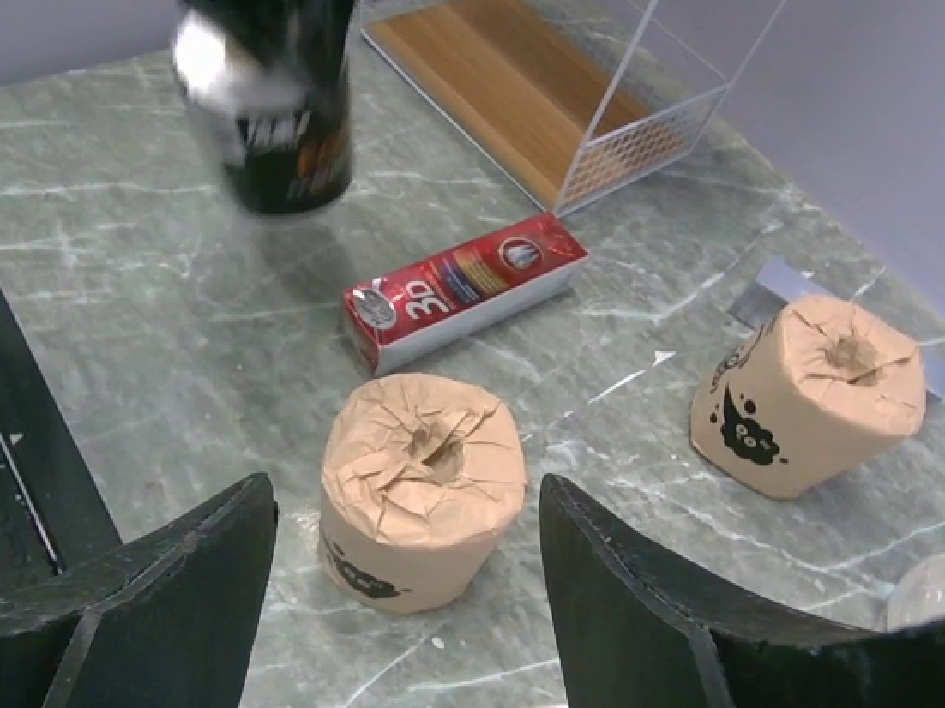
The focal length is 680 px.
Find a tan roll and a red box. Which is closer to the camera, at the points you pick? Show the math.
Tan roll: pixel (820, 393), depth ≈ 41.1 cm
Red box: pixel (409, 312), depth ≈ 48.4 cm
Compare the depths: 41.1 < 48.4
Closer to the camera: tan roll
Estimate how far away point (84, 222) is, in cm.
52.4
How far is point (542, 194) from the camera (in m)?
0.60
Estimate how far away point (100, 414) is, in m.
0.45
